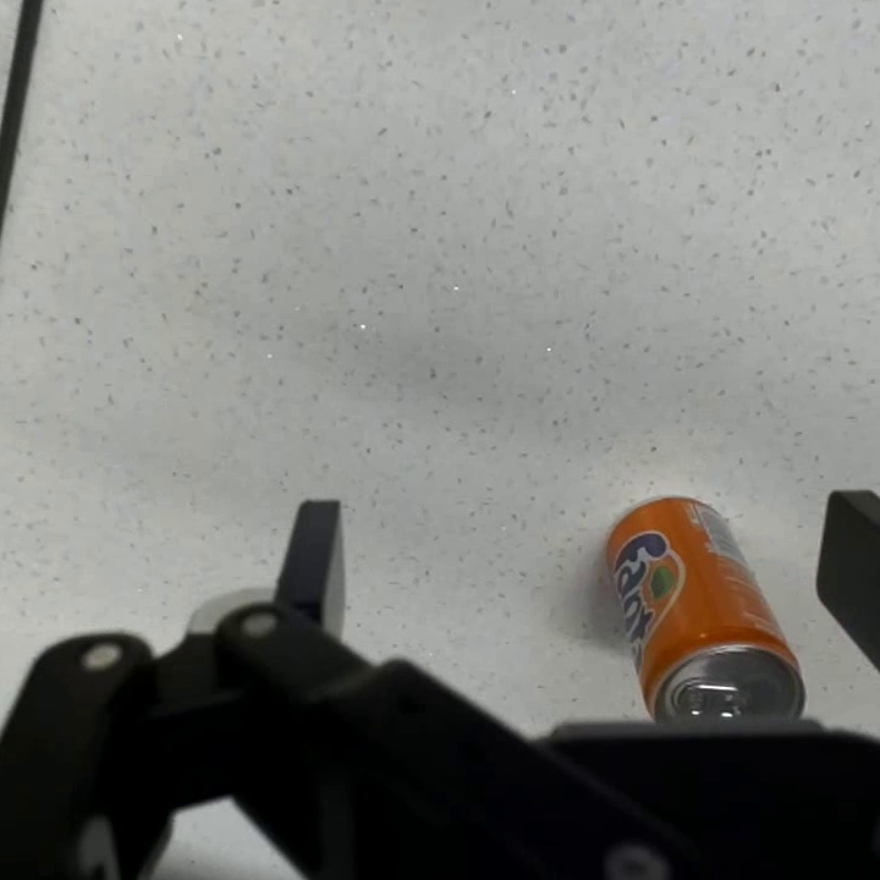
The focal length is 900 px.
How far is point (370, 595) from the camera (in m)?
0.427
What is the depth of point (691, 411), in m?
0.384
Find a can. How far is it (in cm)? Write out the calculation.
Position in the image: (708, 645)
Endpoints: (627, 636), (763, 596)
Apparent size = √((763 - 627)² + (636 - 596)²) = 142 px
Physical size ≈ 5.3 cm
Depth = focal length · physical size / apparent size = 900 · 5.3 / 142 = 33.6 cm
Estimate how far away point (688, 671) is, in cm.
31.7
